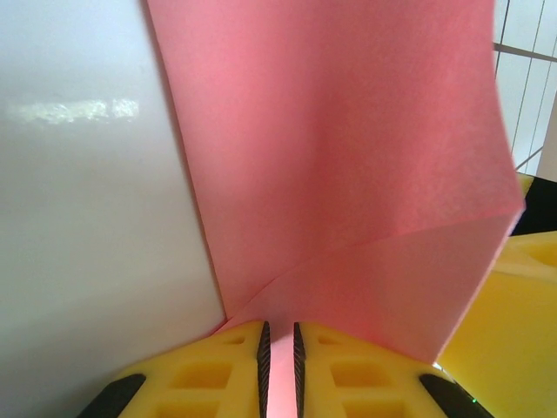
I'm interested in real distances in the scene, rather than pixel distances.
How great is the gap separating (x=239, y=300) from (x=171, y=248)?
0.026 meters

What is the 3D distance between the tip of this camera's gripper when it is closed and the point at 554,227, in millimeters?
101

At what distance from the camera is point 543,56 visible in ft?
0.998

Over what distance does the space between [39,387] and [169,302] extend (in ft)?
0.083

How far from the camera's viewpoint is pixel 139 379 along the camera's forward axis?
6.2cm

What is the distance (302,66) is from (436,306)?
56mm

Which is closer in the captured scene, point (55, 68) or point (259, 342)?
point (55, 68)

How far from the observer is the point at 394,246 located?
0.075 m

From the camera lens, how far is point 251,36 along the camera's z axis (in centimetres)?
6.6

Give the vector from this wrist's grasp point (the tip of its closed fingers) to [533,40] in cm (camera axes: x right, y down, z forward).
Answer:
(19.6, -16.5, 16.8)

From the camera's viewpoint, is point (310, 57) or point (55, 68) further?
point (310, 57)

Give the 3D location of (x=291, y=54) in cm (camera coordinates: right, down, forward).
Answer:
(0.3, -3.3, 7.1)

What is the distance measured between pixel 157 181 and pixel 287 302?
0.156ft

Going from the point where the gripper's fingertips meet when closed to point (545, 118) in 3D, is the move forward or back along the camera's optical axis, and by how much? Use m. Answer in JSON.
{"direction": "forward", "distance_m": 0.299}

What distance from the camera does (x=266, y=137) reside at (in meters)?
0.076

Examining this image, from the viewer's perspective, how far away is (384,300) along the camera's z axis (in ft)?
0.247

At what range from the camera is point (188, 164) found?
0.227ft

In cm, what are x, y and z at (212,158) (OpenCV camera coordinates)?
(-1.3, -1.1, 7.1)

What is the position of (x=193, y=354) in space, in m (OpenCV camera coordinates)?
(-0.017, 0.030, 0.071)

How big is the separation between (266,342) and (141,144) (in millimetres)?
53

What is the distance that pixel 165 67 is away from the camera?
6.1 centimetres

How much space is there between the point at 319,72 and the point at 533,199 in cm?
8.9

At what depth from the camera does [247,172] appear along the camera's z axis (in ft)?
0.250

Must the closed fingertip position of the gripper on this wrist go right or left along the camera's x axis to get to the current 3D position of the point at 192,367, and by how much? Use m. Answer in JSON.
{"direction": "left", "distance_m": 0.019}
